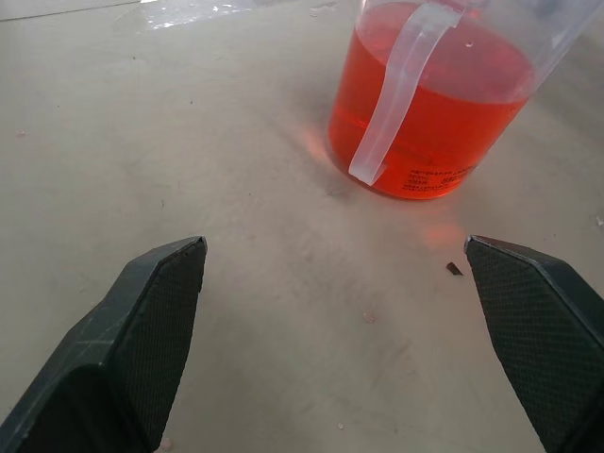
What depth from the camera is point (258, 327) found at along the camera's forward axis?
13.1 cm

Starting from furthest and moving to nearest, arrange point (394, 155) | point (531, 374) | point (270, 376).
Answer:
point (394, 155) > point (270, 376) > point (531, 374)

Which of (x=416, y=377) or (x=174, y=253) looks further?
(x=416, y=377)

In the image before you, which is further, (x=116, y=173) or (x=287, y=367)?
(x=116, y=173)

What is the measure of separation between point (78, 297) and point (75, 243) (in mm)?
24

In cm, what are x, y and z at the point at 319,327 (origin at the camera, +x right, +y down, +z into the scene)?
(0.7, 3.6, 13.5)

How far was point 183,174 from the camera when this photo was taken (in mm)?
170

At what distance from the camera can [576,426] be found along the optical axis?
60mm

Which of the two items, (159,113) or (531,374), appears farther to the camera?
(159,113)

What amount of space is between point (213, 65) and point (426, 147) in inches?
5.57

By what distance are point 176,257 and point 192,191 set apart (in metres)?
0.09

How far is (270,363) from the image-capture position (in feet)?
0.40

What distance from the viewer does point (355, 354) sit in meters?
0.13

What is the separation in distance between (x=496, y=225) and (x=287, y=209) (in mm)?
101

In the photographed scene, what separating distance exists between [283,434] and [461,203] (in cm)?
13.4

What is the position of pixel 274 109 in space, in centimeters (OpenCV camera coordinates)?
(-1.5, -6.6, 20.8)

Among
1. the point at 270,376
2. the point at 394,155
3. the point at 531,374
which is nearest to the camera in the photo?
the point at 531,374

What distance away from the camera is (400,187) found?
177 mm

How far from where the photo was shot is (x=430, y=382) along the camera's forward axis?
12.8 centimetres

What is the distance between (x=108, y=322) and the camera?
6.1 centimetres

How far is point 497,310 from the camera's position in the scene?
85 millimetres

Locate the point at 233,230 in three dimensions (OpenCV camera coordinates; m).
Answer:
(-0.028, 0.001, 0.155)

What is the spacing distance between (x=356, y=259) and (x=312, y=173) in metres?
0.05
